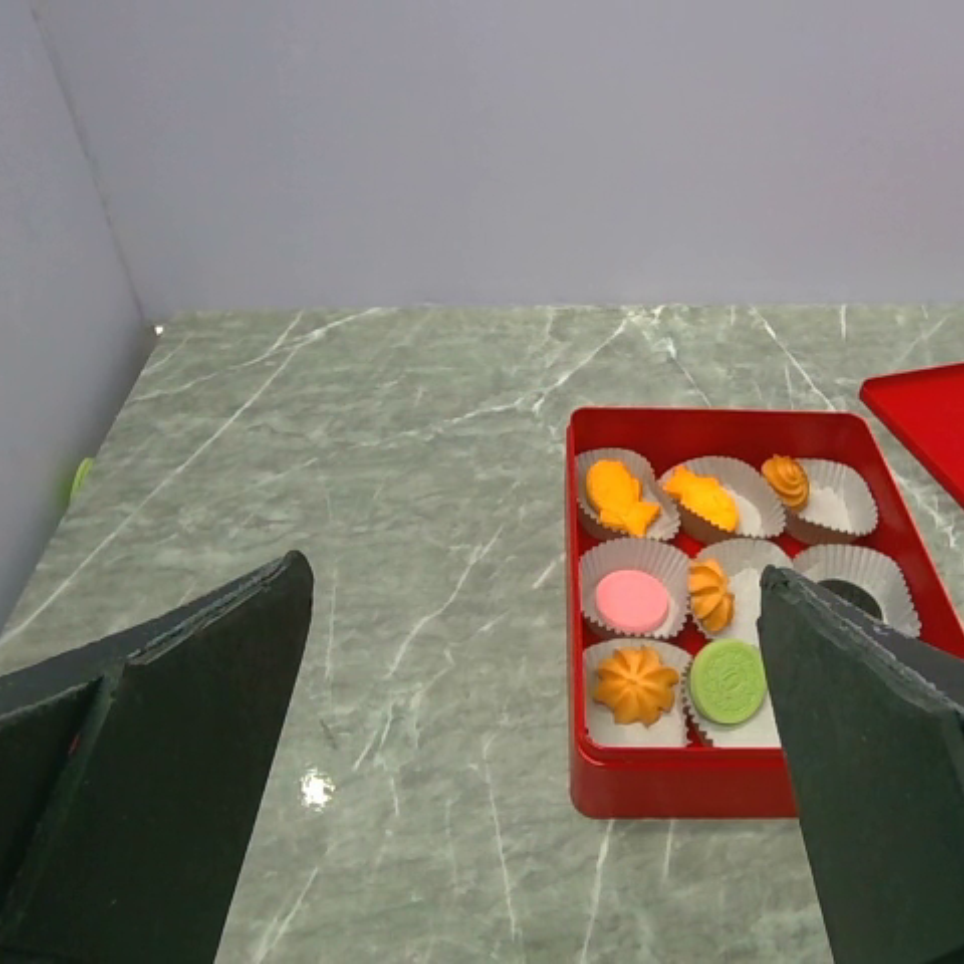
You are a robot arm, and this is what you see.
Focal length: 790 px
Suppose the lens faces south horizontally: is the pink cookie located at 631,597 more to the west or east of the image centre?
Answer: west
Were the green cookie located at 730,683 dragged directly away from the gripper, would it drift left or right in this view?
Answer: right
